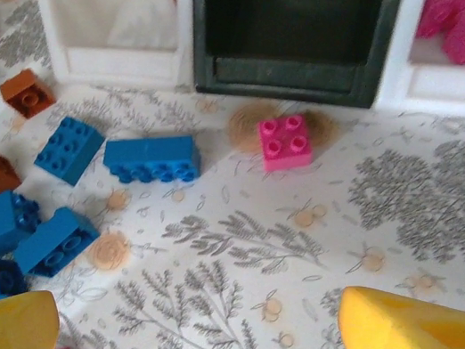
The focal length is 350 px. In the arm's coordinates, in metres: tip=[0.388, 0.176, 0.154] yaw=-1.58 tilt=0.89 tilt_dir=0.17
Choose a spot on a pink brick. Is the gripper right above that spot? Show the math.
Pink brick: at (285, 142)
Spot straight below the gripper: (245, 321)
Error right in the picture: about 0.038 m
Error up in the picture: about 0.110 m
Picture right, in the arm's axes = (cos(yaw), sin(yaw)) = (cos(-1.58), sin(-1.58)) = (-0.009, -1.000)
Picture up, in the arm's axes = (-sin(yaw), cos(yaw)) = (1.000, -0.009)
Move = error right * picture right + error up * picture up = 0.038 * (-0.009, -1.000) + 0.110 * (1.000, -0.009) = (0.110, -0.039) m
Goal = tip + move = (0.388, 0.176) + (0.110, -0.039) = (0.498, 0.137) m
Length of the move = sqrt(0.110^2 + (-0.039)^2) = 0.117 m
Lined up (within 0.02 m)? 0.117 >= 0.02, so no
